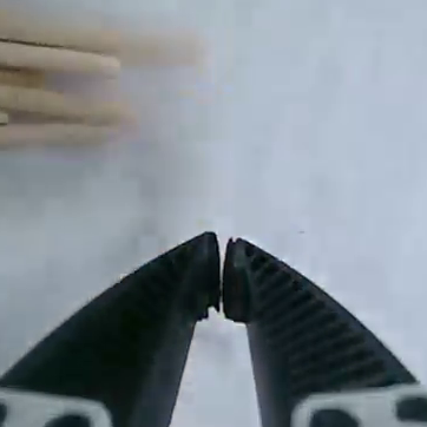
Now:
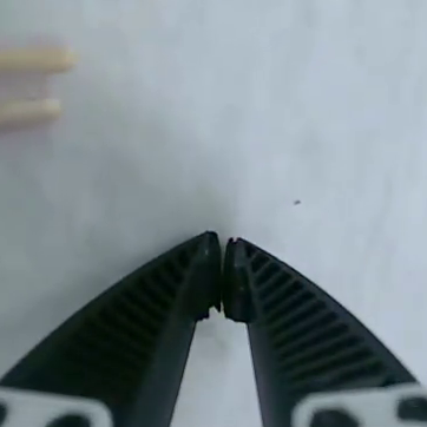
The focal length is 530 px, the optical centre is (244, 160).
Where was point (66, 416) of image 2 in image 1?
on the gripper
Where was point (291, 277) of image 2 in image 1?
on the gripper
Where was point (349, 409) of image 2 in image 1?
on the gripper
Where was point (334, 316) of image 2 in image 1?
on the gripper
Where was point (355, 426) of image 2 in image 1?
on the gripper
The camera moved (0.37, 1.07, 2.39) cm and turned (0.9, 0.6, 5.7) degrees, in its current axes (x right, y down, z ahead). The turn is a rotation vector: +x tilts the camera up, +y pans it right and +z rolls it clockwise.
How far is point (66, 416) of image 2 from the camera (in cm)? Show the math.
Match in image 1: it moves with the camera, so can't triangulate
Depth ≈ 7.5 cm
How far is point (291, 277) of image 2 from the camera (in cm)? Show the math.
Match in image 1: it moves with the camera, so can't triangulate
Depth ≈ 11.0 cm
